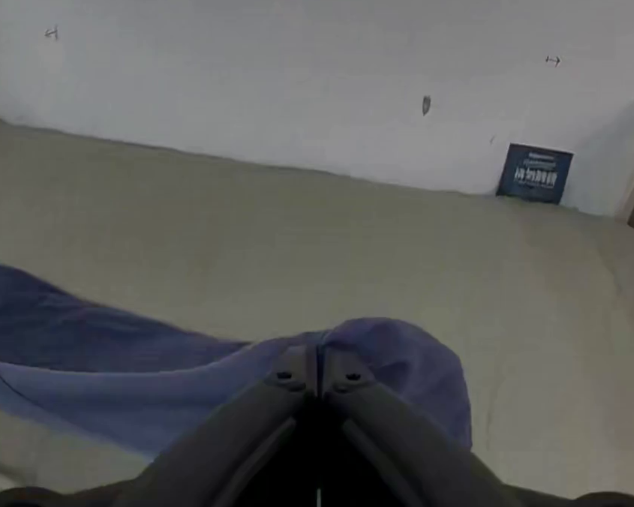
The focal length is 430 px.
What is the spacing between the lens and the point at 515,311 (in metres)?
0.64

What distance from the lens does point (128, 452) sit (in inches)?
16.44

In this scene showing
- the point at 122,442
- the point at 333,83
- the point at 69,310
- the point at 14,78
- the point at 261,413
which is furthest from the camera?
the point at 14,78

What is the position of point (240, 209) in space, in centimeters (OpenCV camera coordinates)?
(-14.7, -8.2, 80.9)

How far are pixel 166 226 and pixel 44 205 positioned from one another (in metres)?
0.27

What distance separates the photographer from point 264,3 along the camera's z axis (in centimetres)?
78.7

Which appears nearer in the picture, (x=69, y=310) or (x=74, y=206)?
(x=69, y=310)

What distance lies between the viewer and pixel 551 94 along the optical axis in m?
0.82

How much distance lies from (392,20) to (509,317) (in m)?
0.62

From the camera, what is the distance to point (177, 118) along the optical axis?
3.215 feet

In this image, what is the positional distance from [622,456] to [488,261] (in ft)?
1.37

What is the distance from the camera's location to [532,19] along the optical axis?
727 mm

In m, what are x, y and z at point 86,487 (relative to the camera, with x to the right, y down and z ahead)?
(-0.238, 0.260, 0.375)

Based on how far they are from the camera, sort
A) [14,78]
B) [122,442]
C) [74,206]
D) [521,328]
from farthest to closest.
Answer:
1. [14,78]
2. [74,206]
3. [521,328]
4. [122,442]

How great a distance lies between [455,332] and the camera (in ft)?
1.97

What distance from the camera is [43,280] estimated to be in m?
0.59

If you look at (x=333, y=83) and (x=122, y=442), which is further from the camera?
(x=333, y=83)

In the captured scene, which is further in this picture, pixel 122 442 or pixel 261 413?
pixel 122 442

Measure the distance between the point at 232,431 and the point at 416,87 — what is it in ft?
2.97

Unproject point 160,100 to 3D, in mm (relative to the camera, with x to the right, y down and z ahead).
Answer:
(-392, -363, 957)

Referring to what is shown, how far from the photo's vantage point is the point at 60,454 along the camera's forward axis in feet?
1.30

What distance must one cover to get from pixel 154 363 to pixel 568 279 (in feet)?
2.26

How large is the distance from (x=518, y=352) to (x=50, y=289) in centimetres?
69.5
